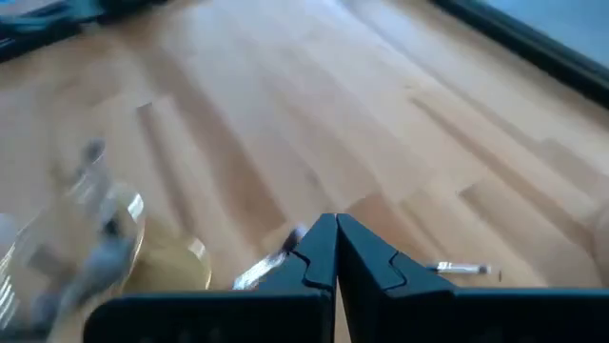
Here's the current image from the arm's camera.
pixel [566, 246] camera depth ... 9 in
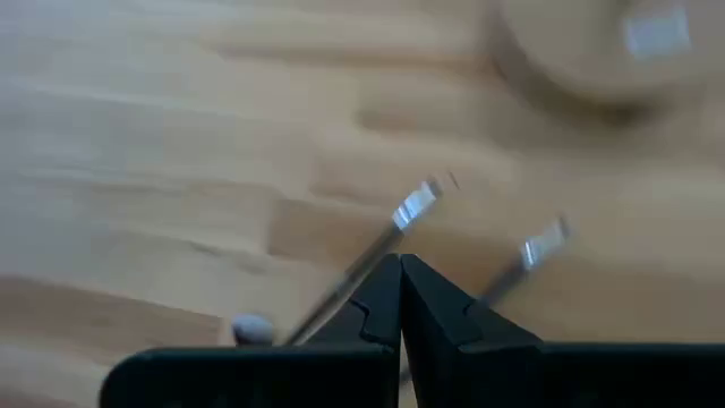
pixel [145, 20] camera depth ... 11 in
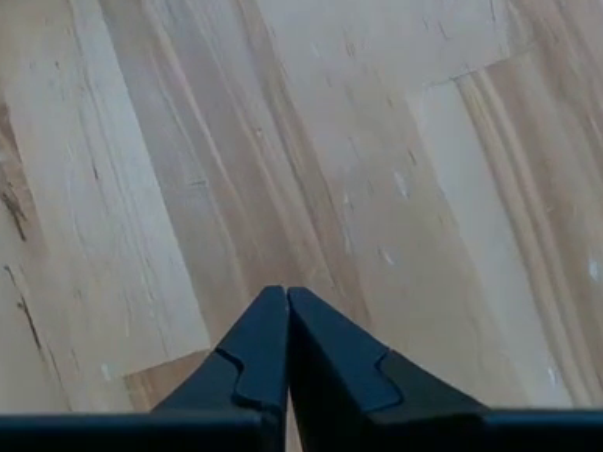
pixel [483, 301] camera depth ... 7 in
